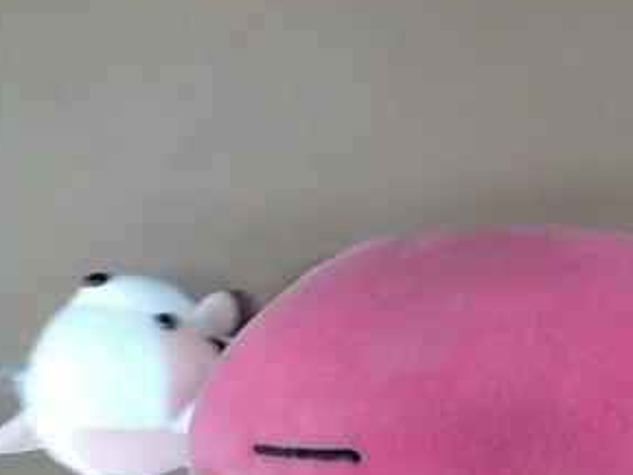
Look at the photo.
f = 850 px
| the small pale pink-and-white plush animal at 112,373 range from camera | 44.1 cm. |
| camera-to-hot pink rounded plush toy at 550,438 distance | 17.4 cm. |
| which farther pixel 99,138 or pixel 200,421 | Pixel 99,138. |
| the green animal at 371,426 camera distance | Not visible. |
